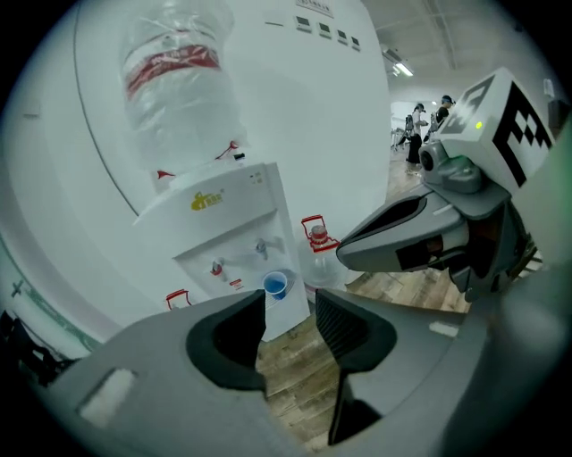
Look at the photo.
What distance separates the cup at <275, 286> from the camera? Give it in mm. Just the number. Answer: 388
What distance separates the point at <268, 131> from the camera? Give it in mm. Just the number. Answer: 429
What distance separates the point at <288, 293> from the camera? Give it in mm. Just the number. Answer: 463
